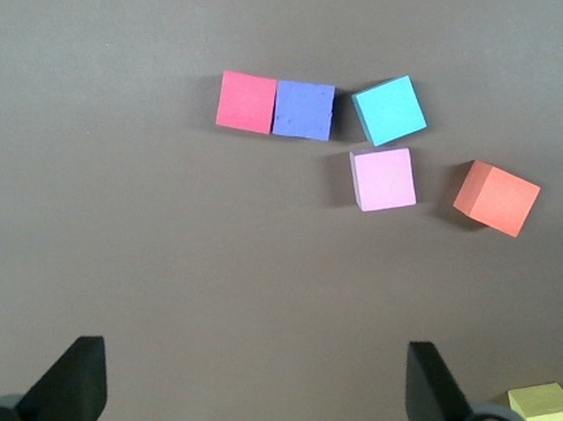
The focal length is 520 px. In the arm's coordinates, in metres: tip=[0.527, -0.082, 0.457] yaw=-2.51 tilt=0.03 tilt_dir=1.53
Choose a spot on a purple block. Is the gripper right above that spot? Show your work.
Purple block: at (304, 102)
Going straight down, the gripper lands at: (288, 181)
Error right in the image ≈ 0.020 m
Error up in the image ≈ 0.093 m
Image right, in the arm's axes = (cos(yaw), sin(yaw)) = (cos(-2.51), sin(-2.51)) = (-0.807, -0.590)
Image up, in the arm's axes = (-sin(yaw), cos(yaw)) = (0.590, -0.807)
Move = error right × image right + error up × image up = 0.020 × (-0.807, -0.590) + 0.093 × (0.590, -0.807) = (0.039, -0.087) m
Target = tip + move = (0.527, -0.082) + (0.039, -0.087) = (0.566, -0.169) m
Distance to move = √(0.039² + (-0.087)²) = 0.095 m
Lined up (within 0.02 m)? 0.095 ≥ 0.02, so no
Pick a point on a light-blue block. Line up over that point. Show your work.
Light-blue block: at (388, 111)
Going straight down, the gripper lands at: (288, 181)
Error right in the image ≈ 0.110 m
Error up in the image ≈ 0.082 m
Image right, in the arm's axes = (cos(yaw), sin(yaw)) = (cos(-2.51), sin(-2.51)) = (-0.807, -0.590)
Image up, in the arm's axes = (-sin(yaw), cos(yaw)) = (0.590, -0.807)
Move = error right × image right + error up × image up = 0.110 × (-0.807, -0.590) + 0.082 × (0.590, -0.807) = (-0.040, -0.131) m
Target = tip + move = (0.527, -0.082) + (-0.040, -0.131) = (0.487, -0.213) m
Distance to move = √((-0.040)² + (-0.131)²) = 0.137 m
Lined up before the move (within 0.02 m)? 0.137 ≥ 0.02, so no
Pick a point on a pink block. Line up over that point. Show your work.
Pink block: at (383, 180)
Going straight down, the gripper lands at: (288, 181)
Error right in the image ≈ 0.106 m
Error up in the image ≈ 0.007 m
Image right, in the arm's axes = (cos(yaw), sin(yaw)) = (cos(-2.51), sin(-2.51)) = (-0.807, -0.590)
Image up, in the arm's axes = (-sin(yaw), cos(yaw)) = (0.590, -0.807)
Move = error right × image right + error up × image up = 0.106 × (-0.807, -0.590) + 0.007 × (0.590, -0.807) = (-0.081, -0.068) m
Target = tip + move = (0.527, -0.082) + (-0.081, -0.068) = (0.446, -0.150) m
Distance to move = √((-0.081)² + (-0.068)²) = 0.106 m
Lined up before the move (within 0.02 m)? 0.106 ≥ 0.02, so no
